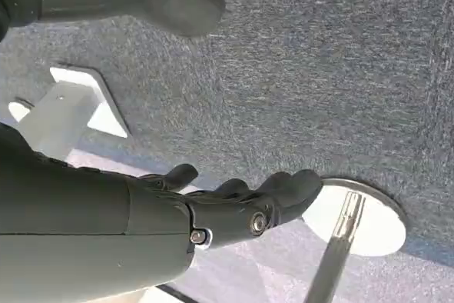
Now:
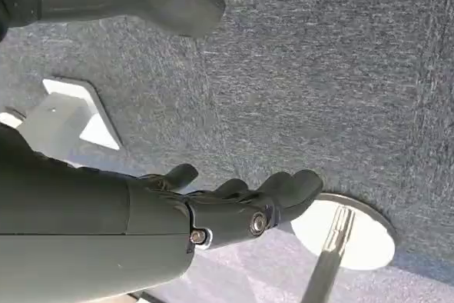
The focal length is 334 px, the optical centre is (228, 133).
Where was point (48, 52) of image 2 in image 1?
[55, 40]
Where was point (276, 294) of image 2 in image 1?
[284, 281]
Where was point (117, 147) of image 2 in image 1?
[125, 135]
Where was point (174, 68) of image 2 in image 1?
[180, 52]
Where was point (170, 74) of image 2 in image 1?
[177, 60]
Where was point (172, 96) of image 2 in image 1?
[179, 82]
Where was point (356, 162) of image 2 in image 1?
[367, 146]
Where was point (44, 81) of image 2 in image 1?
[51, 69]
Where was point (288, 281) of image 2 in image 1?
[297, 267]
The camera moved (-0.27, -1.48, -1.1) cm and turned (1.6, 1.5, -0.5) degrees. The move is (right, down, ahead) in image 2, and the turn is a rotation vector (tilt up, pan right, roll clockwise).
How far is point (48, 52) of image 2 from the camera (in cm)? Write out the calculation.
In image 1: (55, 40)
Lens distortion: small
Corrected for the turn = (55, 40) rotated by (-1.6, -1.5, 0.5) degrees = (46, 47)
Disparity in y = 47 − 52 = -5 px, too small to triangulate
Depth by eye ≈ 119.2 cm
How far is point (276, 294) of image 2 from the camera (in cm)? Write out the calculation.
In image 1: (284, 281)
Lens distortion: small
Corrected for the turn = (284, 281) rotated by (-1.6, -1.5, 0.5) degrees = (274, 292)
Disparity in x = 274 − 276 = -2 px, too small to triangulate
Depth by eye ≈ 158.5 cm
